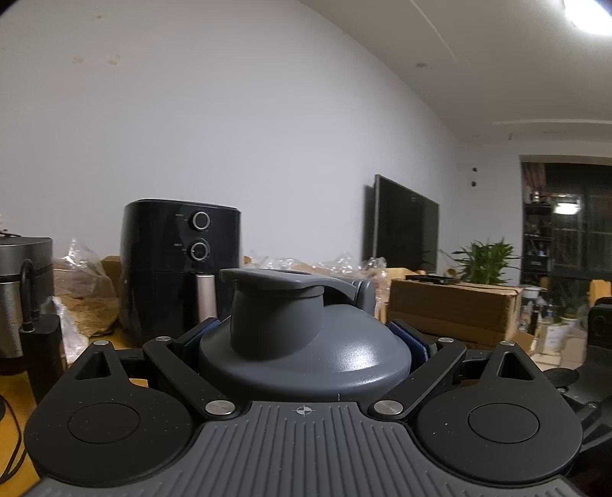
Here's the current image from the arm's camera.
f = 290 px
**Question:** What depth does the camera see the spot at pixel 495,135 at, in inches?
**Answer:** The camera is 95.1 inches from the spot at pixel 495,135.

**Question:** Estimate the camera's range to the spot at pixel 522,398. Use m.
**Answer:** The camera is 0.052 metres from the spot at pixel 522,398.

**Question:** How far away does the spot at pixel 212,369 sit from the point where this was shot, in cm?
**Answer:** It's about 8.8 centimetres away.

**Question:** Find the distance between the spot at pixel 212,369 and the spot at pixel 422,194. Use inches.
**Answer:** Roughly 88.7 inches.

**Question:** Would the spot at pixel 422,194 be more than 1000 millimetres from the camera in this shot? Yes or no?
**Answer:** Yes

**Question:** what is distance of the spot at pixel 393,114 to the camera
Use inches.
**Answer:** 68.3 inches from the camera.

